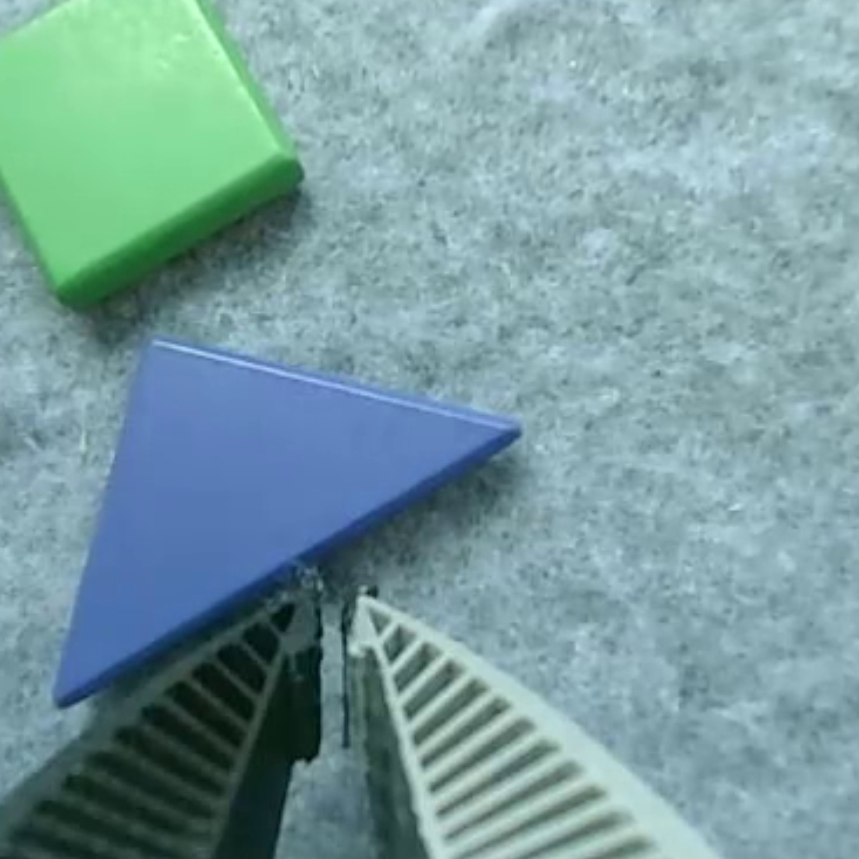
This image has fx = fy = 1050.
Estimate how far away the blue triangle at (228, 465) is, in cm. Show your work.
Actual size ≈ 3.3 cm
Opposite edges: (153, 340), (292, 571)
Apparent size = √((292 − 153)² + (571 − 340)²) = 270 px
Distance from the camera = focal length × actual size / apparent size = 1050 × 3.3 / 270 = 12.8 cm
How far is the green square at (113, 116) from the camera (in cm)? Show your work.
Actual size ≈ 3.5 cm
Opposite edges: (52, 10), (189, 245)
Apparent size = √((189 − 52)² + (245 − 10)²) = 272 px
Distance from the camera = focal length × actual size / apparent size = 1050 × 3.5 / 272 = 13.5 cm
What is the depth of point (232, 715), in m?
0.103
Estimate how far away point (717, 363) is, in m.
0.133
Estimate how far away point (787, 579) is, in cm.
12.9
